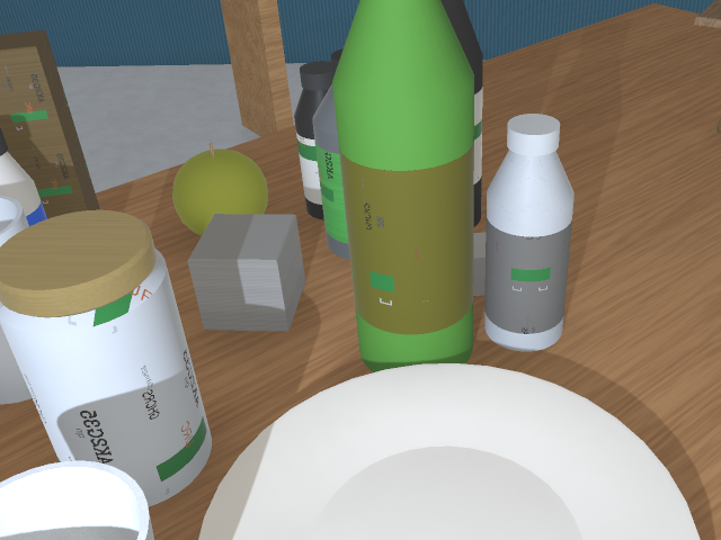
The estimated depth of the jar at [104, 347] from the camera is 36.4 cm.
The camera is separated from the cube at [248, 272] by 52.1 cm.
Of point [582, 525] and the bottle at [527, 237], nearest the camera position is point [582, 525].
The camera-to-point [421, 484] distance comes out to 42.2 cm.
